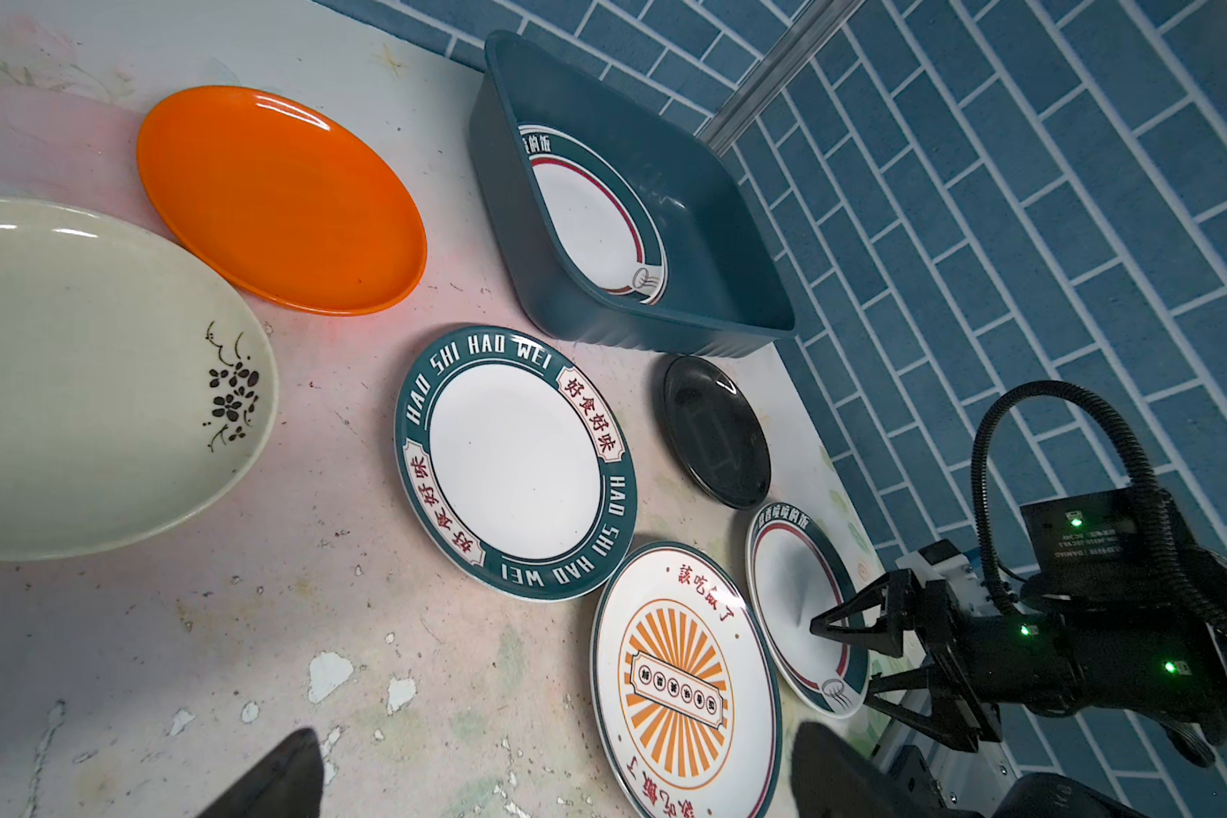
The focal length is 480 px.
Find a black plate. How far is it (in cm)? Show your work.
Position in the image: (713, 430)
Endpoints: (672, 362), (757, 503)
Apparent size = √((757 − 672)² + (503 − 362)²) = 165 px
Real size ≈ 15.0 cm
Distance from the camera = focal length × real size / apparent size = 480 × 15.0 / 165 = 43.6 cm
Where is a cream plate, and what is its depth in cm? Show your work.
Position in the image: (95, 418)
Endpoints: (82, 210), (82, 554)
Apparent size = 554 − 210 = 344 px
Real size ≈ 14.9 cm
Distance from the camera = focal length × real size / apparent size = 480 × 14.9 / 344 = 20.8 cm
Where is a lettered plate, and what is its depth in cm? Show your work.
Position in the image: (513, 456)
Endpoints: (450, 334), (580, 594)
Apparent size = √((580 − 450)² + (594 − 334)²) = 291 px
Real size ≈ 18.0 cm
Distance from the camera = focal length × real size / apparent size = 480 × 18.0 / 291 = 29.7 cm
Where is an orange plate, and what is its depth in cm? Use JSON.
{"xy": [271, 191], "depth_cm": 29.2}
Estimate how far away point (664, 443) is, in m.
0.436
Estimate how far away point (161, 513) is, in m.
0.203
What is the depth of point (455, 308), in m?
0.350
